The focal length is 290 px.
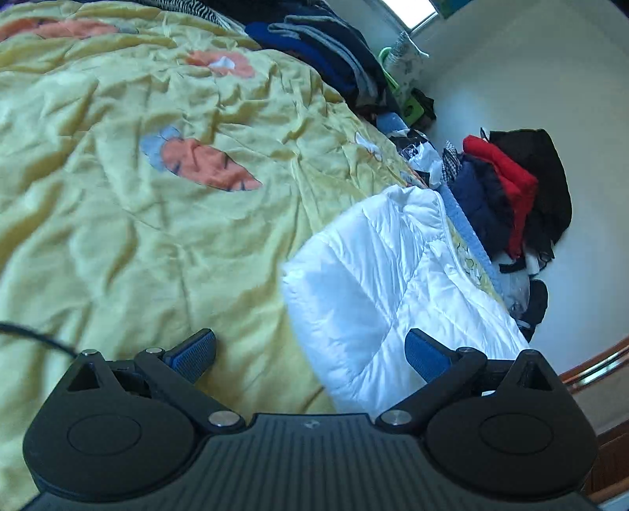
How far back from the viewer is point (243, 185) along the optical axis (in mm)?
211

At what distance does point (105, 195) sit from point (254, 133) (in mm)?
158

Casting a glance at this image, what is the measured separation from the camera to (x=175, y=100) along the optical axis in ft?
0.649

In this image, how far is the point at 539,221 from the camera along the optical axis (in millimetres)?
1246

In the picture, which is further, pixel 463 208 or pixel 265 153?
pixel 463 208

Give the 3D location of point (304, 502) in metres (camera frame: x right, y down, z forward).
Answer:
(-0.001, 0.040, 0.037)

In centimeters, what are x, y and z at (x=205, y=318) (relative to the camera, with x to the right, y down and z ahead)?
(-5.6, 2.9, 14.4)

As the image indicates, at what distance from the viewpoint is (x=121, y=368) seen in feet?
0.257

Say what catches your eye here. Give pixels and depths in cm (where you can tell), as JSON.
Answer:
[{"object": "white garment", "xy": [377, 283]}, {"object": "bed", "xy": [117, 236], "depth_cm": 12.8}]

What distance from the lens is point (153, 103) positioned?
0.587ft

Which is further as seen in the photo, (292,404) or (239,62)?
(239,62)

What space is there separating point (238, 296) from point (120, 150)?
0.121 metres

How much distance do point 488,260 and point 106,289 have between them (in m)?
0.761

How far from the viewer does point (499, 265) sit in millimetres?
1407

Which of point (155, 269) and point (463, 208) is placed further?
point (463, 208)

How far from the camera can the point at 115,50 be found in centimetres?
18.9

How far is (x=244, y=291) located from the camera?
0.170m

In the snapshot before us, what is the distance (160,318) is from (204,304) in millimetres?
27
